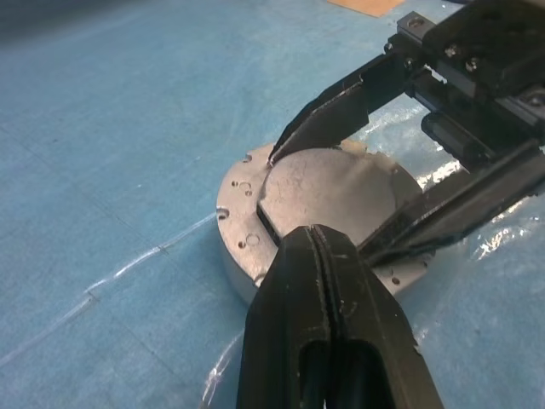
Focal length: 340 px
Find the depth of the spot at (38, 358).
about 13.4 centimeters
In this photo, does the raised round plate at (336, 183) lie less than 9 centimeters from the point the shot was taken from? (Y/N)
N
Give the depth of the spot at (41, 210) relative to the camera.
about 18.5 centimeters
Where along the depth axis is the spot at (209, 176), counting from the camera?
about 20.1 centimeters
